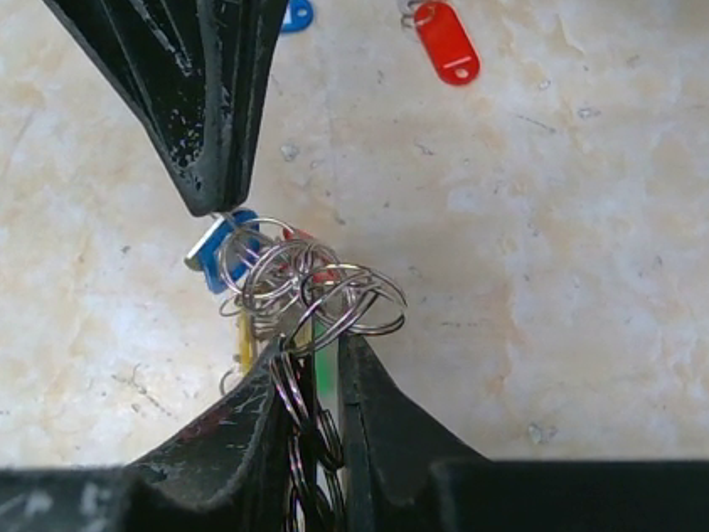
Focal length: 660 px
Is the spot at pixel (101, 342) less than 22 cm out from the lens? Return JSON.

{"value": false}

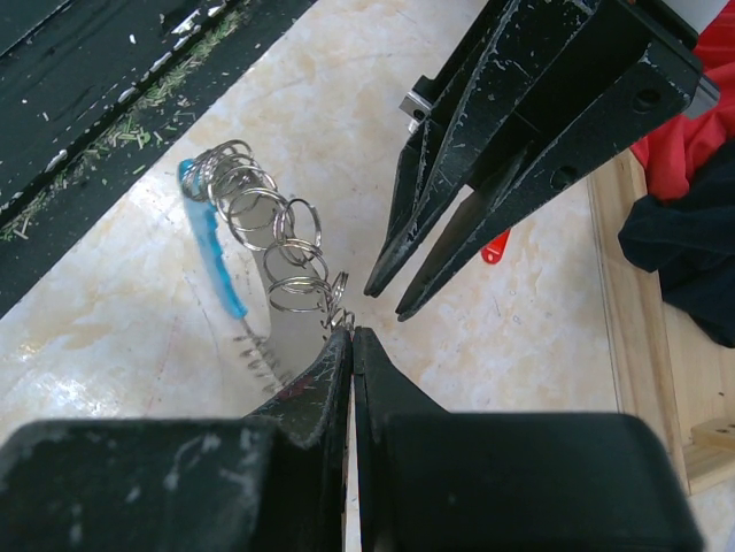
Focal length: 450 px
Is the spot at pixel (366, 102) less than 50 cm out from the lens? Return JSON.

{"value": true}

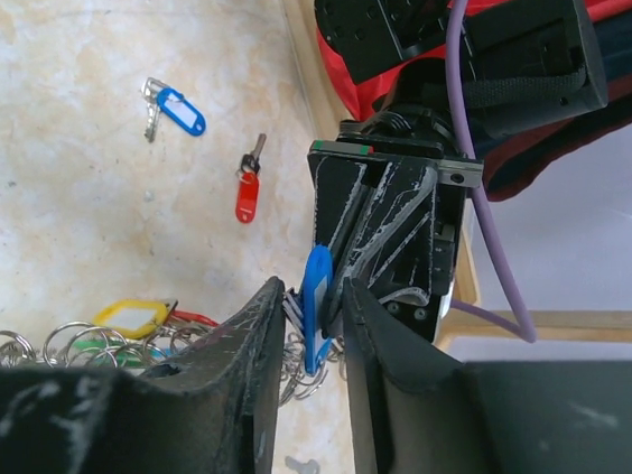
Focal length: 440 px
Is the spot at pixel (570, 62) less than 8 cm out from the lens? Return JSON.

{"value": false}

